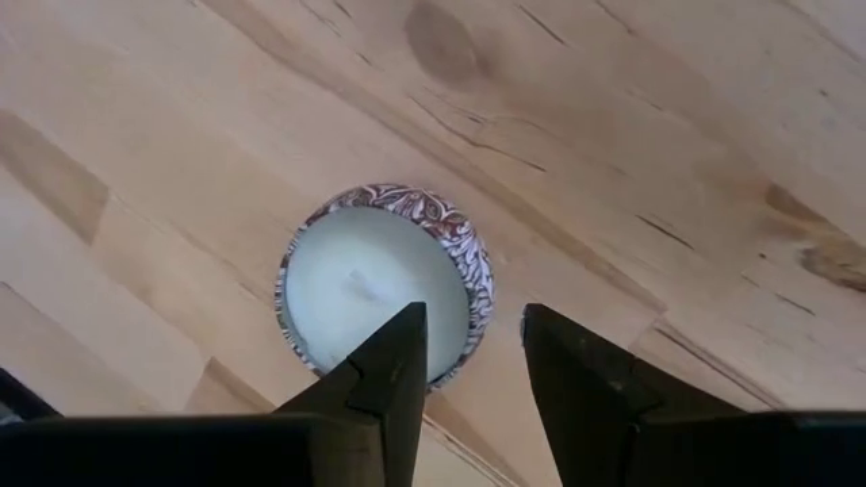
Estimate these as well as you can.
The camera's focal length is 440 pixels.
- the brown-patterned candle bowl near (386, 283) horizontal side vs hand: left
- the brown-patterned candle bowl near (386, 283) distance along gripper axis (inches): 0.5
